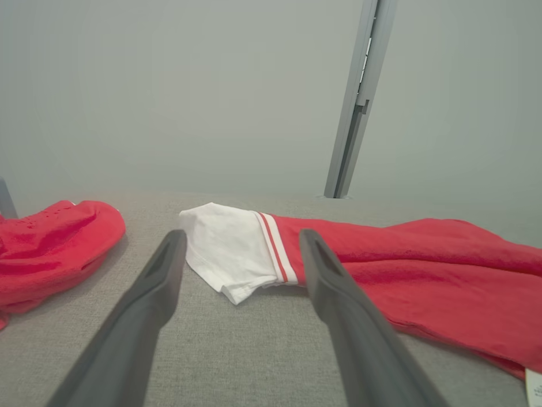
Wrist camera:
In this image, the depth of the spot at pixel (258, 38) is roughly 66 centimeters.
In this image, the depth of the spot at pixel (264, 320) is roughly 24 centimeters.
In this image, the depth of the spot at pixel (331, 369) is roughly 21 centimeters.
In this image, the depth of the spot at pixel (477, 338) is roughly 22 centimeters.
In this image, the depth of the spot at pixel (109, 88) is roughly 68 centimeters.
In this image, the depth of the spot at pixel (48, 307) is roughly 22 centimeters.
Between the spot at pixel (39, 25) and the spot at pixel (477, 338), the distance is 95 centimeters.
